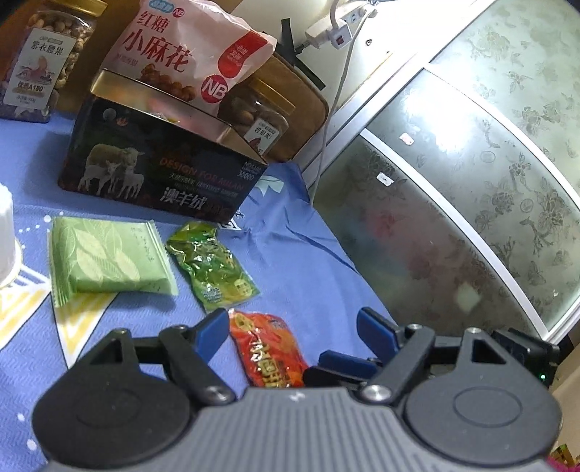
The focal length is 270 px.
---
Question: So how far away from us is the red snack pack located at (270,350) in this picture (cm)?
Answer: ~19.4 cm

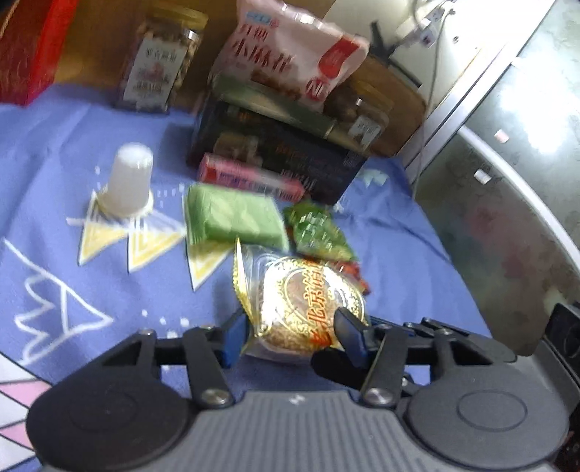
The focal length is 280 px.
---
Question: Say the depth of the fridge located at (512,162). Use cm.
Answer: ~46.2 cm

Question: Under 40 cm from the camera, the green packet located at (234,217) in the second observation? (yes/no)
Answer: yes

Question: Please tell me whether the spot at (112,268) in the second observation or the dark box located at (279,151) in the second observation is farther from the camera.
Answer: the dark box located at (279,151) in the second observation

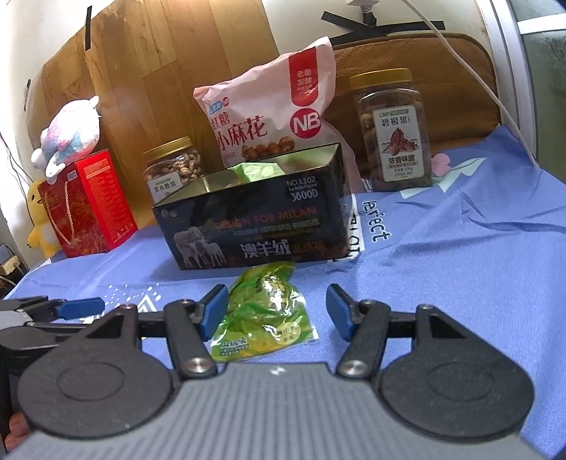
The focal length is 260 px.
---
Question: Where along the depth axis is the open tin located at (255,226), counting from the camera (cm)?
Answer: ~24.3 cm

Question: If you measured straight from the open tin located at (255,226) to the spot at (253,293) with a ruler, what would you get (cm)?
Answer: ~6.8 cm

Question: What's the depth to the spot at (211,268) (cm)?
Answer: ~28.6 cm

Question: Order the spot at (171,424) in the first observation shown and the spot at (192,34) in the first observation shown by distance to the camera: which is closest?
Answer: the spot at (171,424) in the first observation shown

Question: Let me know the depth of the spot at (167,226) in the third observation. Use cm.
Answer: ~27.8 cm

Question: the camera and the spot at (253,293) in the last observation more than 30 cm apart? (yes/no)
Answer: no

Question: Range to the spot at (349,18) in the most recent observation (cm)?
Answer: ~32.2 cm

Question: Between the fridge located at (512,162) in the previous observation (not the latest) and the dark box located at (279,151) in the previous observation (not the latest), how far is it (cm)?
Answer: ~55.2 cm

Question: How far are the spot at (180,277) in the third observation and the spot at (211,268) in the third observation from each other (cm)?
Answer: ~3.9 cm

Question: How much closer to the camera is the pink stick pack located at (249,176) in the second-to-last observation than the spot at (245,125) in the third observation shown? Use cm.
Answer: 8.6 cm

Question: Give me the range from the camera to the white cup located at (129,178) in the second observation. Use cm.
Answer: ~17.1 cm

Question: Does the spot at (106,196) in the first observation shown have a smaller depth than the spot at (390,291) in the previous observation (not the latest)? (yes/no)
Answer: yes

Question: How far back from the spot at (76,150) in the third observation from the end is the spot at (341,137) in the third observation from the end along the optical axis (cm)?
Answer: ~50.6 cm

